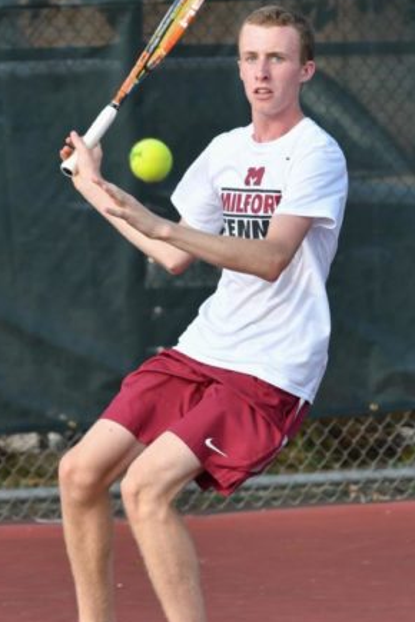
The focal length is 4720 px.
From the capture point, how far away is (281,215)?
10242mm

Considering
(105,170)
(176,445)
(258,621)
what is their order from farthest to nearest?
(105,170)
(258,621)
(176,445)

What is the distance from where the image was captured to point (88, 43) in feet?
49.4

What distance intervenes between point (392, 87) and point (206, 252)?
5.48 m

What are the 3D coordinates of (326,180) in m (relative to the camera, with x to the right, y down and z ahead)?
(0.26, -0.29, 10.34)

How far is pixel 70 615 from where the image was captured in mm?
12784

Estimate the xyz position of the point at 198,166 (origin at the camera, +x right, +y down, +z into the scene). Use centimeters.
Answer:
(-2, -33, 1089)

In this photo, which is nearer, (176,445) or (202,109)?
(176,445)

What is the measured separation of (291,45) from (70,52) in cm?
465

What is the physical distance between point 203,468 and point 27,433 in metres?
5.21

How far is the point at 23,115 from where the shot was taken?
15.0 metres

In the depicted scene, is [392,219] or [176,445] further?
[392,219]

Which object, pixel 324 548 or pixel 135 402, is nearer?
pixel 135 402

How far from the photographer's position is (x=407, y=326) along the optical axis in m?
15.5

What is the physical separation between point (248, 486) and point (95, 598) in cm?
520

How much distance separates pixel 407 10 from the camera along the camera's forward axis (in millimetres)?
15398

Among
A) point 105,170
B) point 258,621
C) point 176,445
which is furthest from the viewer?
point 105,170

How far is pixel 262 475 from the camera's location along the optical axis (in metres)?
15.8

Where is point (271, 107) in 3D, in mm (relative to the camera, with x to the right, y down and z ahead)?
(142, -452, 10483)

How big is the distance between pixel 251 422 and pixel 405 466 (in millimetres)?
5720

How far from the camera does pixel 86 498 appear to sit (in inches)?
408

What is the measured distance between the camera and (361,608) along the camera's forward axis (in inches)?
505

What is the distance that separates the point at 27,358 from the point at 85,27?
1.08 metres
